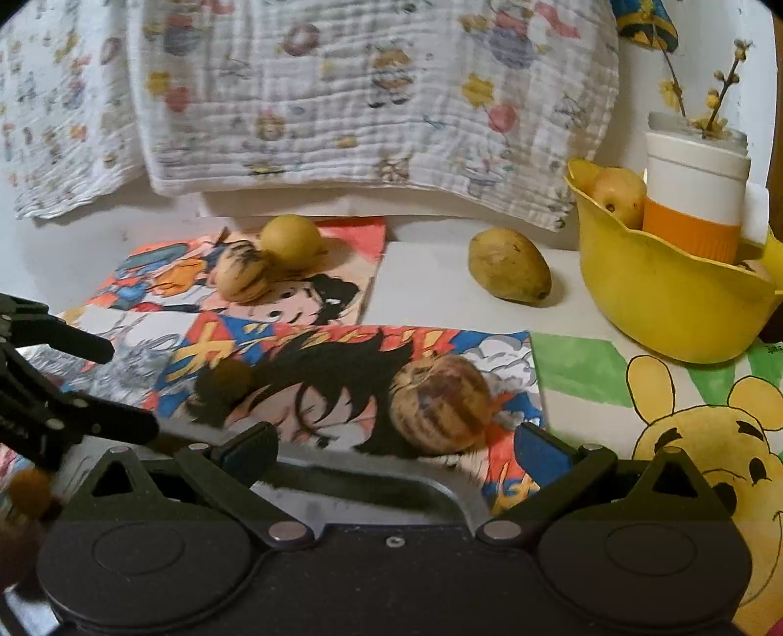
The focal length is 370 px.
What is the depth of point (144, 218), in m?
0.411
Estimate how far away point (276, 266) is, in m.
0.318
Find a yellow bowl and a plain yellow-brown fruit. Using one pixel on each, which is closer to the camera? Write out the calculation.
Yellow bowl: pixel (689, 307), depth ≈ 16.8 cm
Plain yellow-brown fruit: pixel (504, 261), depth ≈ 25.8 cm
Comparison: 16.8 < 25.8
Answer: yellow bowl
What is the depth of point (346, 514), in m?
0.156
